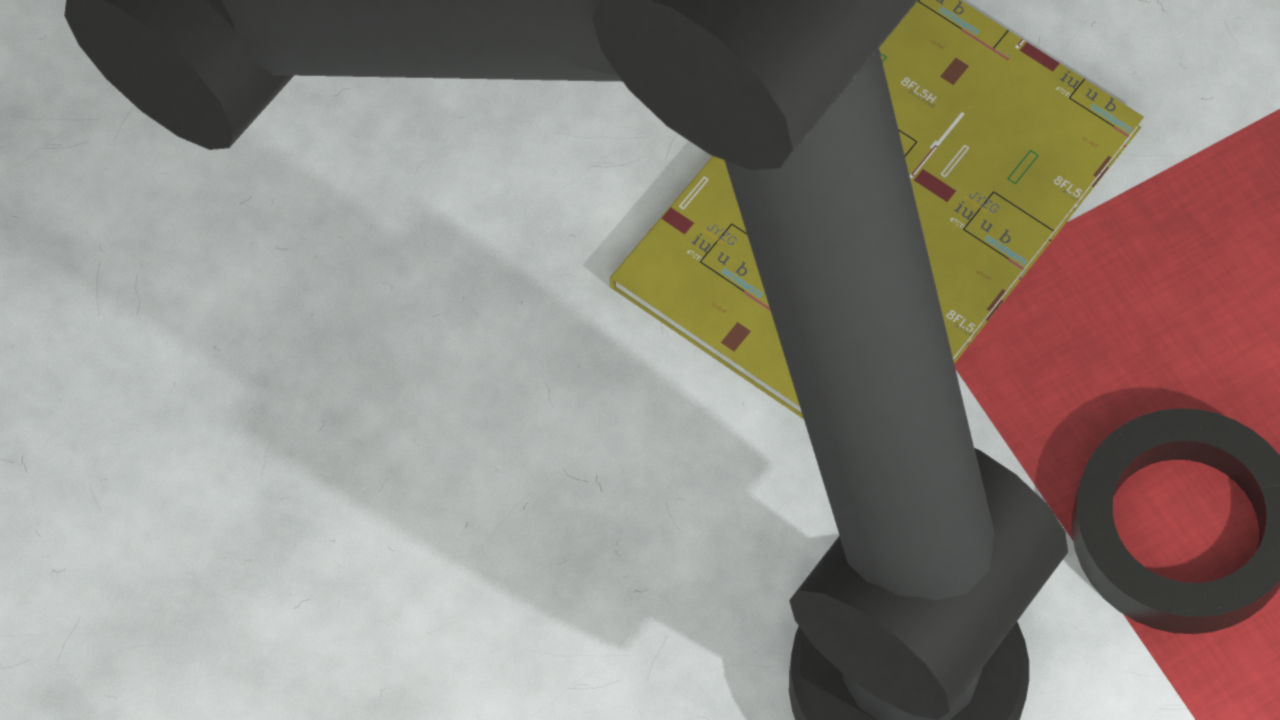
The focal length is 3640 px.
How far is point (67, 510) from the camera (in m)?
1.818
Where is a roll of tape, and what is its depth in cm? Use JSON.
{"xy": [1139, 582], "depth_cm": 177.9}
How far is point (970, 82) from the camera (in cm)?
191.0
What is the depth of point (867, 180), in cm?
135.5
